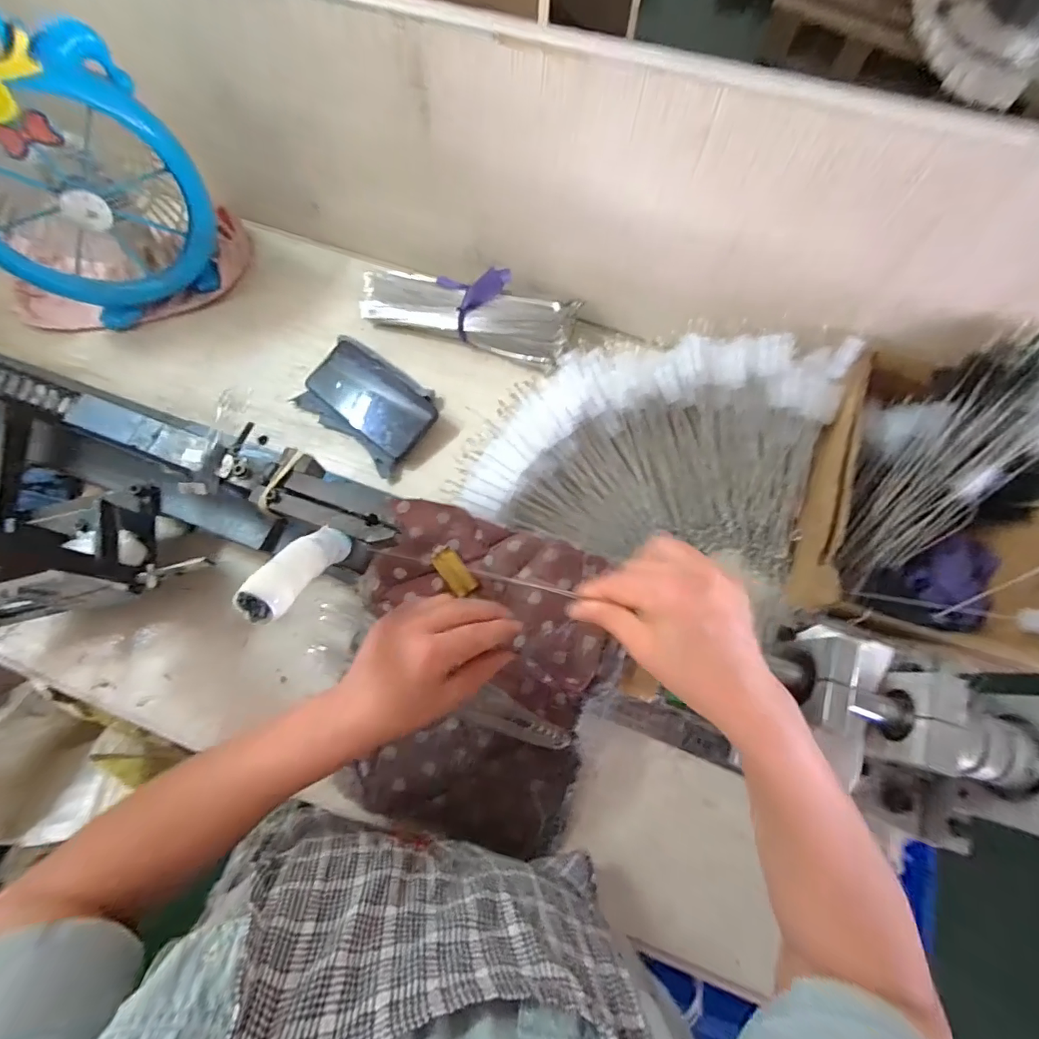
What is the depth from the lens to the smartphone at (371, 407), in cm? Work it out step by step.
Opposite edges: (321, 362), (424, 436)
Physical size across the line of sight ~ 15.0 cm
Size in the image = sqrt((424 - 321)**2 + (436 - 362)**2) = 127 px
Focal length ~ 460 px
Depth = focal length * physical size / size in the image = 460 * 15.0 / 127 = 54.3 cm
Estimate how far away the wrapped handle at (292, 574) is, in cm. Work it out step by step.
Opposite edges: (244, 615), (339, 530)
Physical size across the line of sight ~ 7.8 cm
Size in the image = sqrt((339 - 244)**2 + (615 - 530)**2) = 127 px
Depth = focal length * physical size / size in the image = 460 * 7.8 / 127 = 28.3 cm
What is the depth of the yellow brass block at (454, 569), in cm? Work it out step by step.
Opposite edges: (436, 551), (470, 596)
Physical size across the line of sight ~ 5.3 cm
Size in the image = sqrt((470 - 436)**2 + (596 - 551)**2) = 56 px
Depth = focal length * physical size / size in the image = 460 * 5.3 / 56 = 43.5 cm
